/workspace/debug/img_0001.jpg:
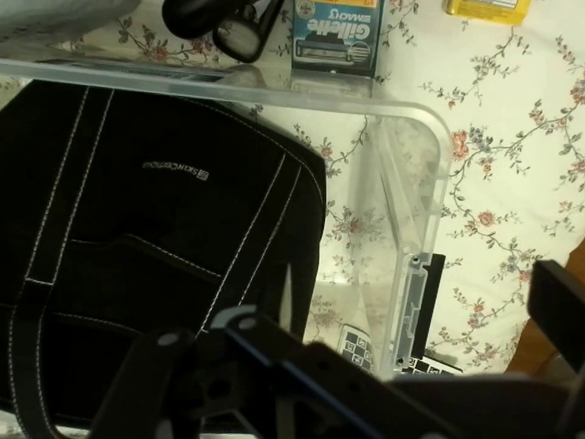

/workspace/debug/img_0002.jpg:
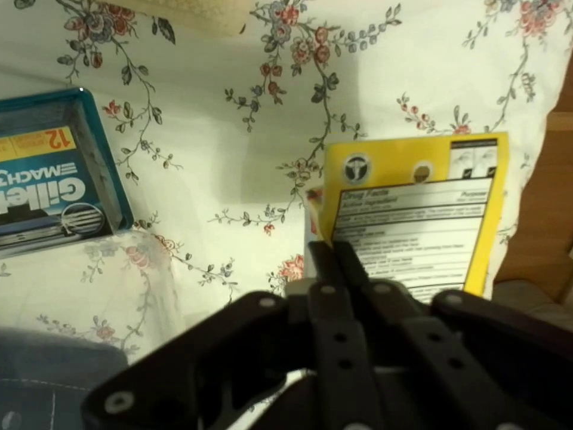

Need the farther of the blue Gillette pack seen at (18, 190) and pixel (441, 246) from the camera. the blue Gillette pack seen at (18, 190)
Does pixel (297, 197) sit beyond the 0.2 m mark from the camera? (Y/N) Y
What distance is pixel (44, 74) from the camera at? approx. 0.244 m
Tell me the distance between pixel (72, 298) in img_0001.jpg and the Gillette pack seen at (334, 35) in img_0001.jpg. approx. 0.394 m
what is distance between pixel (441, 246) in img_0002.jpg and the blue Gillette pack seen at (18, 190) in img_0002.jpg approx. 0.226 m
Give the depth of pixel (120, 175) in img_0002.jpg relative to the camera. approx. 0.286 m
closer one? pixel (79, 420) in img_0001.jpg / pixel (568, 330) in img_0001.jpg pixel (568, 330) in img_0001.jpg
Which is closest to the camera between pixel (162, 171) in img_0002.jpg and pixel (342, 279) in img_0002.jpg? pixel (342, 279) in img_0002.jpg
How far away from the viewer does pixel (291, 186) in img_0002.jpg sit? approx. 0.320 m
